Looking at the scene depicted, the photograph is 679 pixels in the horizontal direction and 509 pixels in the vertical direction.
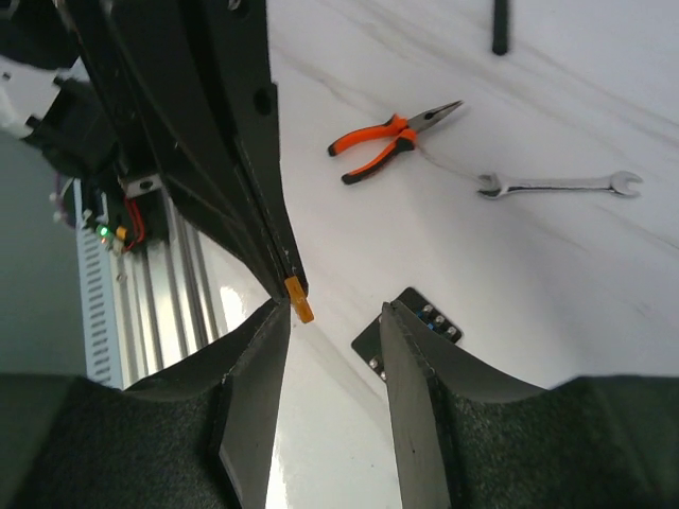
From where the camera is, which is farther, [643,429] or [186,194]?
[186,194]

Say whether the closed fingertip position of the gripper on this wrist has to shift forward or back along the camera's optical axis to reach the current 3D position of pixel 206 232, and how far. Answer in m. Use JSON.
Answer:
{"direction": "forward", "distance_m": 0.052}

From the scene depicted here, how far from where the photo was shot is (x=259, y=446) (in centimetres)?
9.7

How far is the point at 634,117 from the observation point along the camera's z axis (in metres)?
0.436

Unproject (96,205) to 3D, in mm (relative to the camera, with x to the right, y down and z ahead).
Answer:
(-326, -69, 547)

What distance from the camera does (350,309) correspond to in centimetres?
42.8

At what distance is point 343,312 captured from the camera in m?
0.429

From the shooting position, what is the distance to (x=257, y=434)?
9.3 centimetres

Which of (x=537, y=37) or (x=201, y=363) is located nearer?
(x=201, y=363)

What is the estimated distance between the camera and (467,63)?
507mm

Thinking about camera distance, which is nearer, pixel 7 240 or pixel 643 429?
pixel 643 429

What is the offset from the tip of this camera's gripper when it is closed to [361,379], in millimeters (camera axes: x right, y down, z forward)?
(24, 99, 253)

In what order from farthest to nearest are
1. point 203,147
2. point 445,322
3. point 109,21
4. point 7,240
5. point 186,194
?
point 7,240
point 445,322
point 186,194
point 203,147
point 109,21

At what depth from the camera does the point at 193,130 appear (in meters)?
0.154

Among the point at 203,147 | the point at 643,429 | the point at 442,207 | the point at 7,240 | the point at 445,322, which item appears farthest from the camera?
the point at 7,240

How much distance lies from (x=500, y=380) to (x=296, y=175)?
447 mm

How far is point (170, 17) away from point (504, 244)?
0.363m

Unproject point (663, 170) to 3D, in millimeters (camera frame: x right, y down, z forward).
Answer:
(320, -87, 410)

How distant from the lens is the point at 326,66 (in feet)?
1.812

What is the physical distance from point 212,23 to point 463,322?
0.336 m

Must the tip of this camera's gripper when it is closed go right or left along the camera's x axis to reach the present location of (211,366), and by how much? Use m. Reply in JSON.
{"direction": "left", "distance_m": 0.020}

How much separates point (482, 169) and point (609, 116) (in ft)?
0.481

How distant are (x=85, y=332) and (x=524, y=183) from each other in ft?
1.690

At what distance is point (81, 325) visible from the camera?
0.482 metres

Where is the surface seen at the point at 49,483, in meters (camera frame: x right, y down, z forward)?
(-0.022, 0.017, 0.031)

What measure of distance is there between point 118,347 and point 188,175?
35.8 cm

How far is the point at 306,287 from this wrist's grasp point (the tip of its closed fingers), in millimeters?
35
